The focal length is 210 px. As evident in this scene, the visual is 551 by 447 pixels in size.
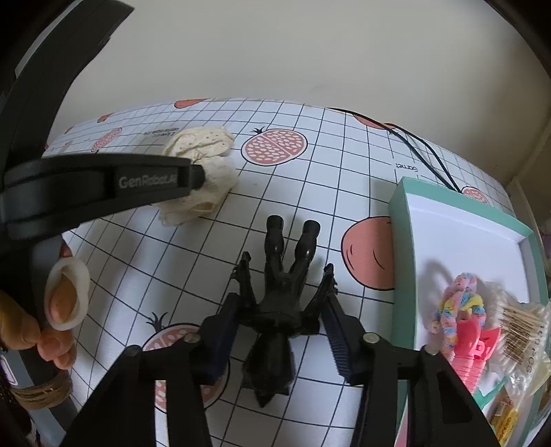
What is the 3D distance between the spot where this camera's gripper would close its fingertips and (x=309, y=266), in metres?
0.029

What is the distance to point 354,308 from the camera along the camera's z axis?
125 mm

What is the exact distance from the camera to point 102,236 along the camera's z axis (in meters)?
0.153

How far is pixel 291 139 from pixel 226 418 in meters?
0.249

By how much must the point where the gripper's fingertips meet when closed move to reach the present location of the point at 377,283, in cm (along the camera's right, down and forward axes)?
(6.7, -0.9, 0.4)

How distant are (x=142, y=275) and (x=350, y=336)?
14.6 centimetres

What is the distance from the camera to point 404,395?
0.072 meters

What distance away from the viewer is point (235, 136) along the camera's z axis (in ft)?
0.701

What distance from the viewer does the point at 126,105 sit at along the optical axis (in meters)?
0.351

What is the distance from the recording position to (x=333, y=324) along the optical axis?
92mm

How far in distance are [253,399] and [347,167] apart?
0.202 m

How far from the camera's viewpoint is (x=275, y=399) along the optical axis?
0.099 meters

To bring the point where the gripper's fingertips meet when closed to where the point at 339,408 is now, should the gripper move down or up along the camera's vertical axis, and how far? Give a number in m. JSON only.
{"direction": "down", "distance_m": 0.063}

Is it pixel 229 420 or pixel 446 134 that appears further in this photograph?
pixel 446 134

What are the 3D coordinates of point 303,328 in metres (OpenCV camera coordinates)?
(0.012, 0.044, 0.103)

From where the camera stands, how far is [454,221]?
0.150 metres

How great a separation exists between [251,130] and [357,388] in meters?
0.261

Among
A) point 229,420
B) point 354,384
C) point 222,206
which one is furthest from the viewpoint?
point 222,206

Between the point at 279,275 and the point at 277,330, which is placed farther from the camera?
the point at 279,275

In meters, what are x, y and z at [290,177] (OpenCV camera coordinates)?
(0.010, -0.057, 0.179)

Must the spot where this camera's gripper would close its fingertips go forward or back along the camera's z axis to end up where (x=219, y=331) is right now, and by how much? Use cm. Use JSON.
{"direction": "back", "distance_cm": 4.7}

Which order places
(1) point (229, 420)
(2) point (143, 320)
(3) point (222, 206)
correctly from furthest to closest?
(3) point (222, 206), (2) point (143, 320), (1) point (229, 420)

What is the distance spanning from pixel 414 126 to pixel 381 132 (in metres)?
0.124

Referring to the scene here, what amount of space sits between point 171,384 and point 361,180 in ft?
0.649

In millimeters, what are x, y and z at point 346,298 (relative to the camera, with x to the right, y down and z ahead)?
(43, 36, 128)

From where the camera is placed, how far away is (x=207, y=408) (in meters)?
0.094

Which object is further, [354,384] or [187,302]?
[187,302]
